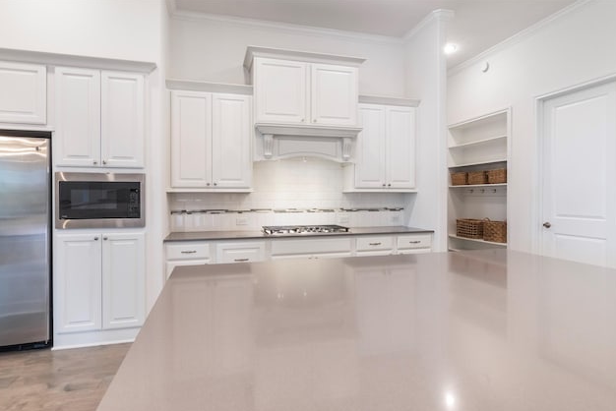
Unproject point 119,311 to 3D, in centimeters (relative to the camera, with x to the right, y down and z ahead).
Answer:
(-153, 86, 277)

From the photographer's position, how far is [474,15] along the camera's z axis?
3400mm

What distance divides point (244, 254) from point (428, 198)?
195cm

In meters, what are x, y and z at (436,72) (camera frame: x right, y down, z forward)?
(1.28, -1.32, 3.41)

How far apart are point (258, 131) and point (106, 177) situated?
4.34ft

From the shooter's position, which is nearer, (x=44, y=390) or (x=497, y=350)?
(x=497, y=350)

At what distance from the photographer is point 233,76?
347 cm

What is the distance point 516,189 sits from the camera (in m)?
3.78

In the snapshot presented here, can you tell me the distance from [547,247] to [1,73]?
16.5 ft

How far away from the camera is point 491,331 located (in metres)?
0.70

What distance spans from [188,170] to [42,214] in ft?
3.70

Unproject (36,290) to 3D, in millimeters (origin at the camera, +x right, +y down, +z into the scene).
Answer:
(-2087, 655, 2622)

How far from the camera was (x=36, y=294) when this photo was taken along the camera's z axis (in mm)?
2626

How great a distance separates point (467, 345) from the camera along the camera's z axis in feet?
2.09

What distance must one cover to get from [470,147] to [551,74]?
1.39 m

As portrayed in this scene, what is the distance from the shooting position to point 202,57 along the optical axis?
340cm

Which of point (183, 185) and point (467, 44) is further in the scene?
point (467, 44)

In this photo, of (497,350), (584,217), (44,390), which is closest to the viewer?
(497,350)

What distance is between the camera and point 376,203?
3.91 m

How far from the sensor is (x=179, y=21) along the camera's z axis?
3328mm

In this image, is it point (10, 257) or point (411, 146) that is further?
point (411, 146)

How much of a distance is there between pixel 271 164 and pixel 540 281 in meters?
2.78

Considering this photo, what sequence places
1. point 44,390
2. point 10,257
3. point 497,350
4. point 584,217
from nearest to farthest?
point 497,350
point 44,390
point 10,257
point 584,217
